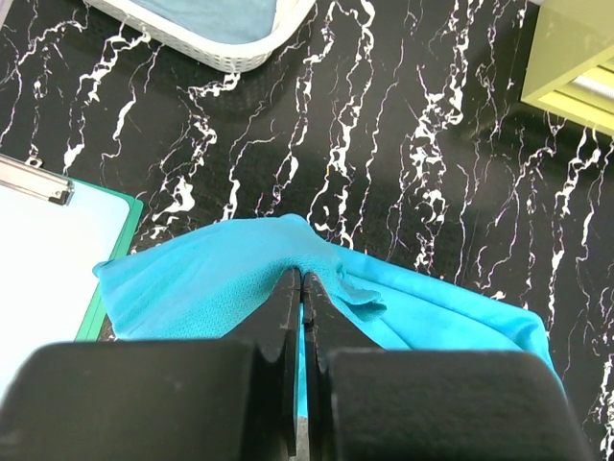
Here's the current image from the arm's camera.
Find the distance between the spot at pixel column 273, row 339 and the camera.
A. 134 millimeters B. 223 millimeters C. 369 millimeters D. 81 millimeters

D. 81 millimeters

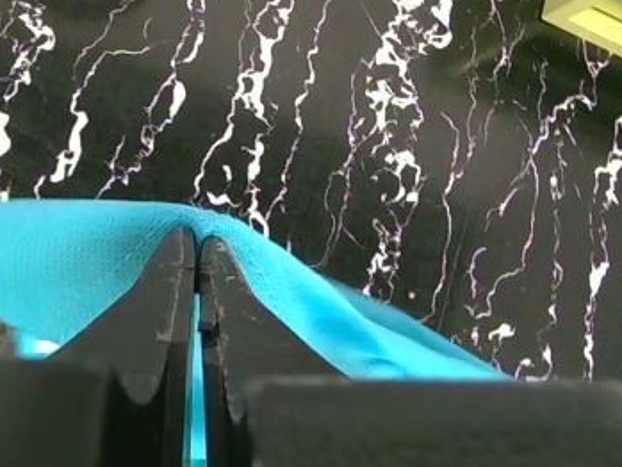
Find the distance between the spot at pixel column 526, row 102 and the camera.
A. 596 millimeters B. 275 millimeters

A. 596 millimeters

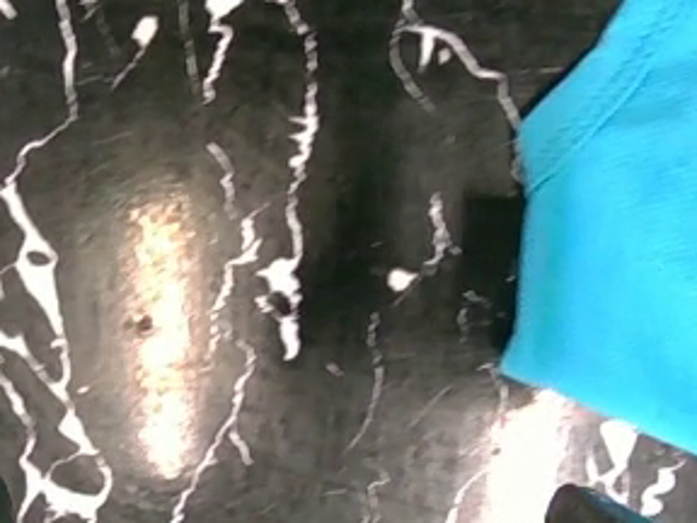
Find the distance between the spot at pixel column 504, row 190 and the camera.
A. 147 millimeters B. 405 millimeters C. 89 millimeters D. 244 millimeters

D. 244 millimeters

